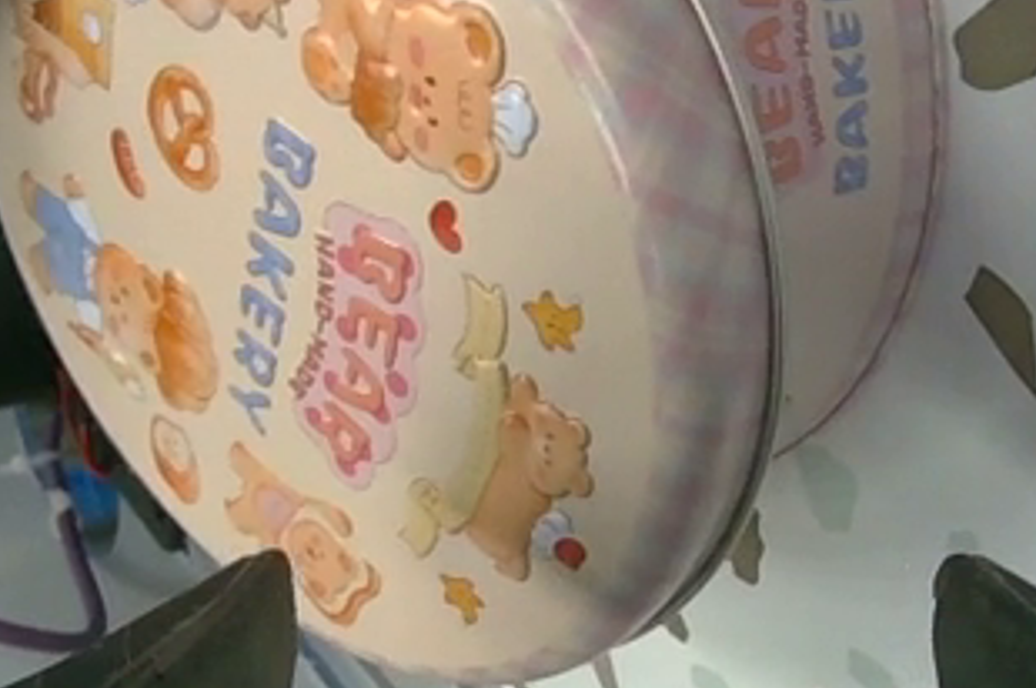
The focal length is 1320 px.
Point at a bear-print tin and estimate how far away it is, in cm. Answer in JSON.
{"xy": [459, 125], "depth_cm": 13.7}
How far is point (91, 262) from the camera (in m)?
0.193
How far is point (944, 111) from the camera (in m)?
0.175
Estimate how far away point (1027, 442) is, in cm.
18.2
